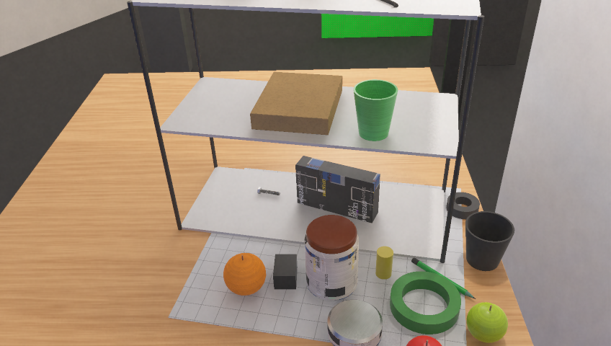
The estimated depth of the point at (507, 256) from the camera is 184 centimeters.
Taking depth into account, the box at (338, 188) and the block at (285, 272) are 21 centimeters apart.
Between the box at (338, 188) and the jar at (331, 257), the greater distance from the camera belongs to the box.
